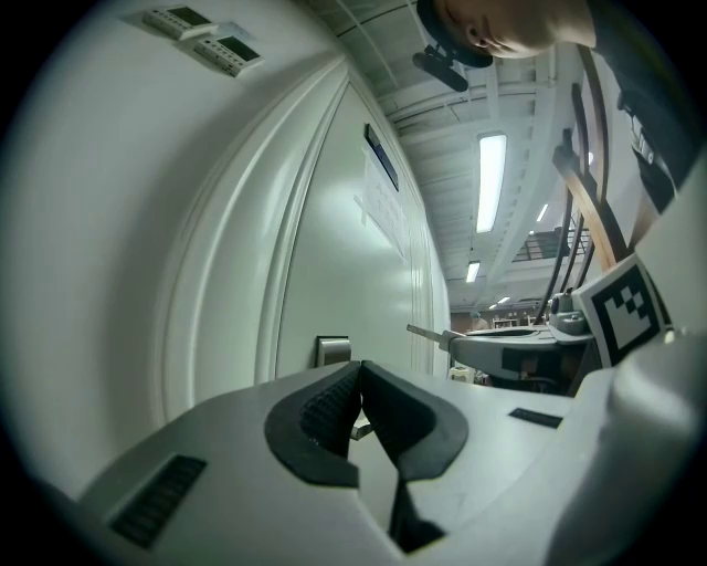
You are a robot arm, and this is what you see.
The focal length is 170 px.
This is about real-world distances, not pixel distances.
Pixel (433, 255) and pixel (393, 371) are 1828 millimetres apart.
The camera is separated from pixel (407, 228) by 713 millimetres.
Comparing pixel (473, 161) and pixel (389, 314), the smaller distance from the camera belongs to pixel (389, 314).
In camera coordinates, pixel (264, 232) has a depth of 150 millimetres.
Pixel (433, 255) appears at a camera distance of 1689 millimetres.
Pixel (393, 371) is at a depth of 88 millimetres.
